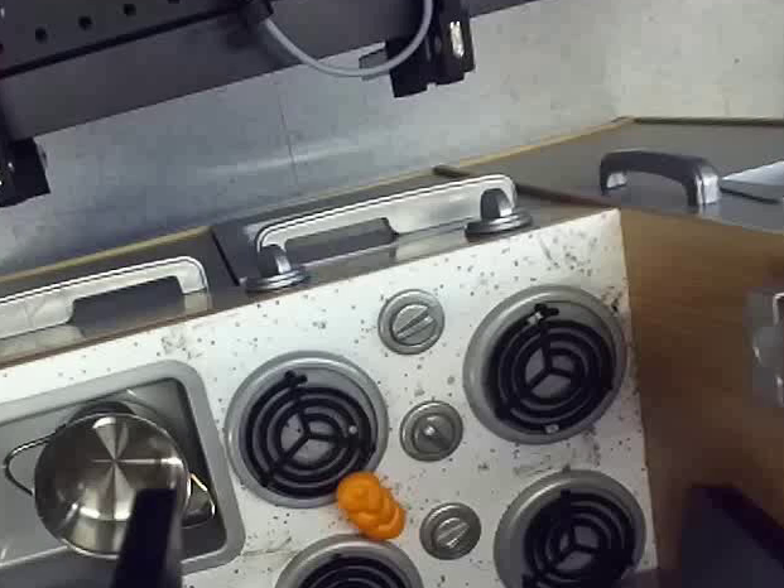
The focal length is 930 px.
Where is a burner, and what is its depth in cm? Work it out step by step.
Location: (544, 369)
Opposite edges: (465, 365), (623, 365)
Apparent size = 623 − 465 = 158 px
True size ≈ 12.8 cm
Distance from the camera = focal length × true size / apparent size = 930 × 12.8 / 158 = 75.3 cm
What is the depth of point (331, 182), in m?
1.306
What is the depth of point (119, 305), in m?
0.826
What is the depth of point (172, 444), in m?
0.763
